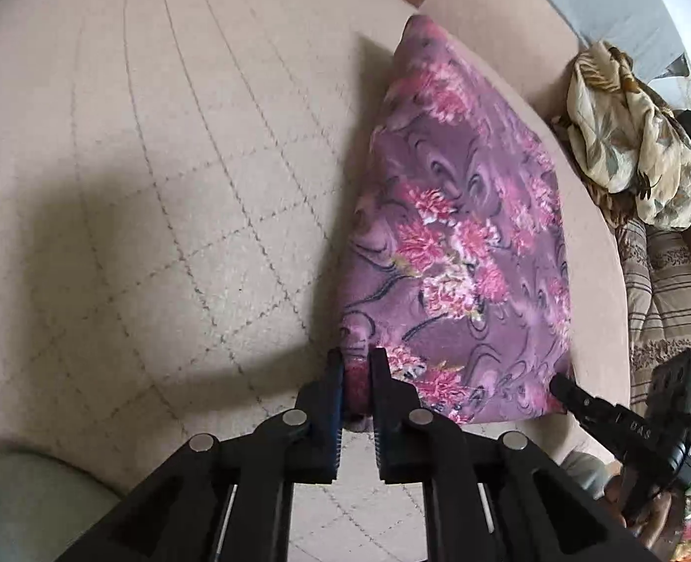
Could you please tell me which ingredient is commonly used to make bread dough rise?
Yeast

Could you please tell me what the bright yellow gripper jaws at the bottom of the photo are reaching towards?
The gripper jaws are actually black, and they are reaching towards a piece of fabric.

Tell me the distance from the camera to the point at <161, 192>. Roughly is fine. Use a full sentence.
The point at <161, 192> sits 11 centimetres from the camera.

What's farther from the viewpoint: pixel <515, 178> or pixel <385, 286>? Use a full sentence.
Of pixel <515, 178> and pixel <385, 286>, the one farther from the camera is pixel <515, 178>.

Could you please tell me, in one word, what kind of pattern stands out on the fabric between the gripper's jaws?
Floral

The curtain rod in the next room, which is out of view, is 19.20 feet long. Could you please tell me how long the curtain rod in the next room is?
19.20 feet

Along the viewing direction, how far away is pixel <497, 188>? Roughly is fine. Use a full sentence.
The estimated depth of pixel <497, 188> from the camera is 18 centimetres.

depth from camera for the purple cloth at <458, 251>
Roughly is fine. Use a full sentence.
As far as I can tell, the purple cloth at <458, 251> is 15 centimetres from the camera.

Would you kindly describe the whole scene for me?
A black two-jawed gripper reaches towards a piece of patterned fabric lying on a pale surface marked with crossing lines. More crumpled and patterned fabrics can be seen at the right. Part of another dark device and someone's fingers show near the lower right corner.

